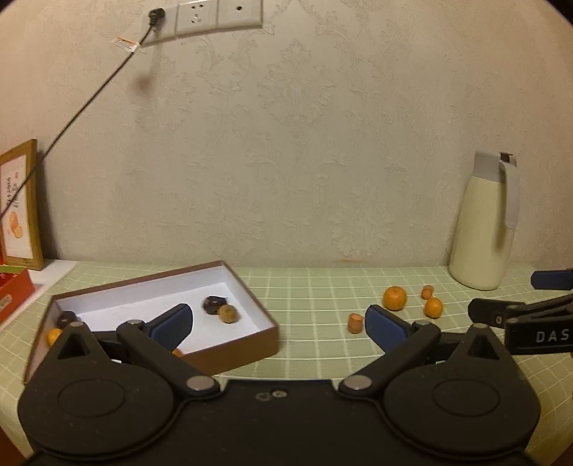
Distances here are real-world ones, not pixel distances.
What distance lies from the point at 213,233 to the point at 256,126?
0.234m

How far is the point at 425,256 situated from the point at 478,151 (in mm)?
270

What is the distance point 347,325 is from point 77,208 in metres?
0.669

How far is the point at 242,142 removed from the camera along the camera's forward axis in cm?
48.1

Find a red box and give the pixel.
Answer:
(14, 297)

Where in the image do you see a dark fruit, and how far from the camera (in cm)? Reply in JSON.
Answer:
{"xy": [212, 304], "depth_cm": 37.9}

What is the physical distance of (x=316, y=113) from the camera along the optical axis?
17.98 inches

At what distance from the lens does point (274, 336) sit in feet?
1.003

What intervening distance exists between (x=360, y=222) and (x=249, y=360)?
358 mm

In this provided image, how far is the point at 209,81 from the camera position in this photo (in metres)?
0.436

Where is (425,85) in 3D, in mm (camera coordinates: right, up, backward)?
(298, 324, -418)

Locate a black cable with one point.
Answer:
[82,107]

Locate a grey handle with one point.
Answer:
(511, 200)

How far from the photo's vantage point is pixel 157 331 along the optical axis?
0.339 feet

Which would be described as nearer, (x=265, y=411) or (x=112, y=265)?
(x=265, y=411)

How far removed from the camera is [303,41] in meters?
0.402

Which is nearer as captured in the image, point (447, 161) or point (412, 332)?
point (412, 332)

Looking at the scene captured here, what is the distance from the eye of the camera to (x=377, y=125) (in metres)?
0.459

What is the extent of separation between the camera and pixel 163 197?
1.710 feet

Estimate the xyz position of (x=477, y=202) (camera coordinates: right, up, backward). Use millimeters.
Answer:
(372, 77, -401)

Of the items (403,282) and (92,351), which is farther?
(403,282)
